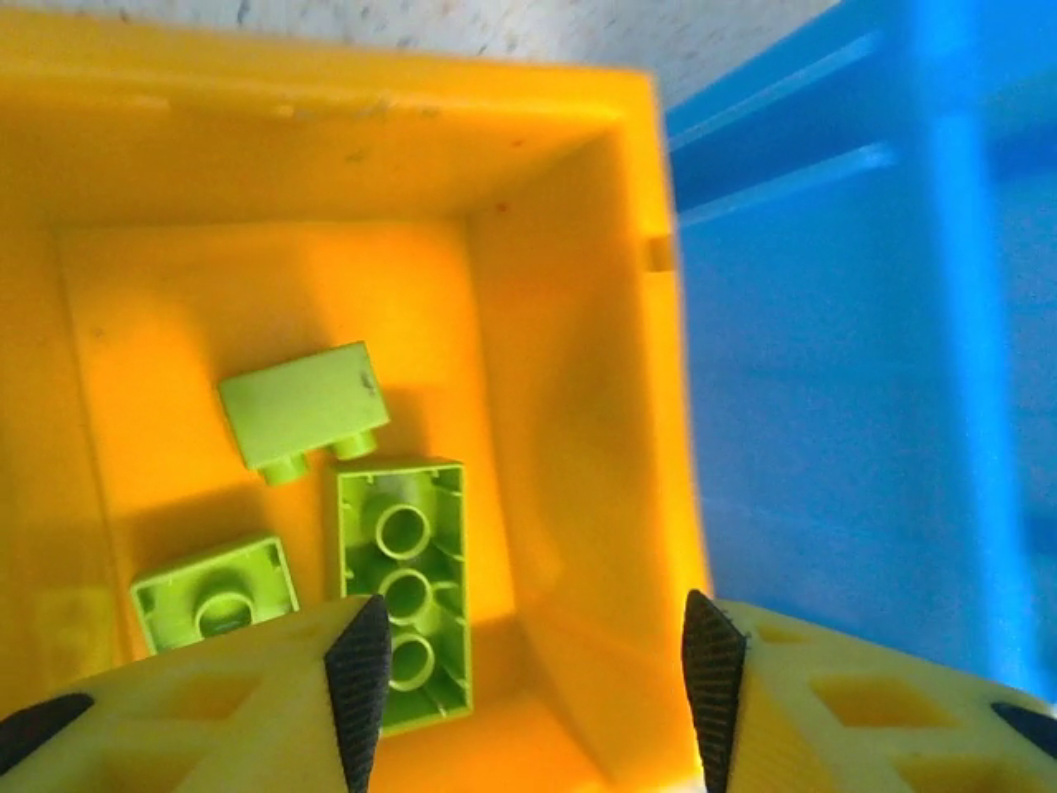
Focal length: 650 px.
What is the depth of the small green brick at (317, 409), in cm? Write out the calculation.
True span ≈ 3.1 cm
Edges: (235, 437), (378, 390)
Span in the image = sqrt((378 - 235)^2 + (437 - 390)^2) = 151 px
Depth = focal length * true span / span in the image = 650 * 3.1 / 151 = 13.3 cm
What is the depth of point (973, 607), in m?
0.12
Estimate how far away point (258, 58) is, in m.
0.09
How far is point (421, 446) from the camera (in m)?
0.18
